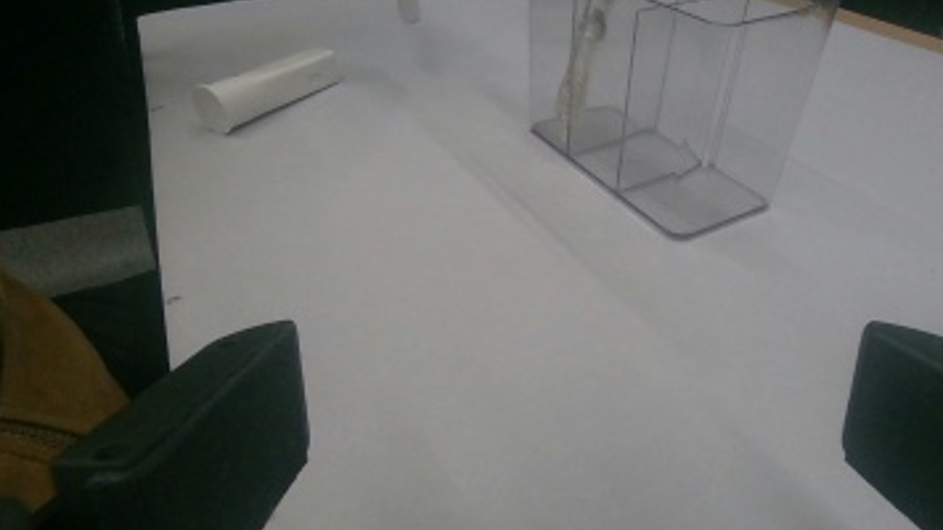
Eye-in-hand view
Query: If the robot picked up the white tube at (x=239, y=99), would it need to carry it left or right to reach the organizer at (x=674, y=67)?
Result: right
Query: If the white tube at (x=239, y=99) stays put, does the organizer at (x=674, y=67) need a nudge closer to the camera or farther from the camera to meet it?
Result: farther
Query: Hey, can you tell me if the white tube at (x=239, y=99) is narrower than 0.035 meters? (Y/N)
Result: Y
